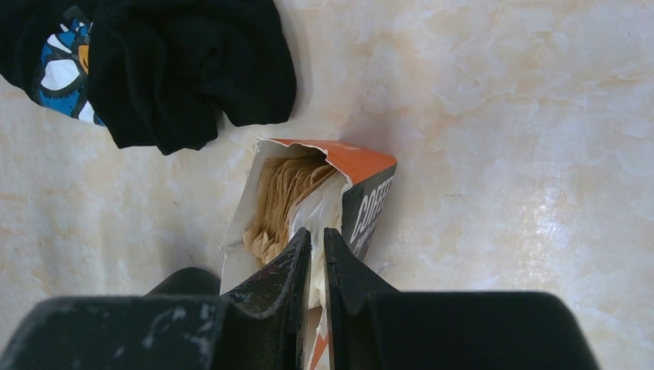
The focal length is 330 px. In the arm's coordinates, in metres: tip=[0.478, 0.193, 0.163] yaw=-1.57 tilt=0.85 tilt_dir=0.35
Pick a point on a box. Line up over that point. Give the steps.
Box: pixel (364, 181)
Spot straight below the gripper: (325, 229)
Gap right in the image ≈ 0.014 m
Gap up in the image ≈ 0.022 m
Image right, in the arm's axes = (cos(yaw), sin(yaw)) = (cos(-1.57), sin(-1.57)) = (0.001, -1.000)
Image up, in the arm's axes = (-sin(yaw), cos(yaw)) = (1.000, 0.001)
Move = gap right × image right + gap up × image up = 0.014 × (0.001, -1.000) + 0.022 × (1.000, 0.001) = (0.022, -0.014) m
Goal = tip + move = (0.478, 0.193) + (0.022, -0.014) = (0.500, 0.179) m
Length of the move = √(0.022² + (-0.014)²) = 0.026 m
Lined up to begin with (within 0.02 m)? 0.026 ≥ 0.02, so no
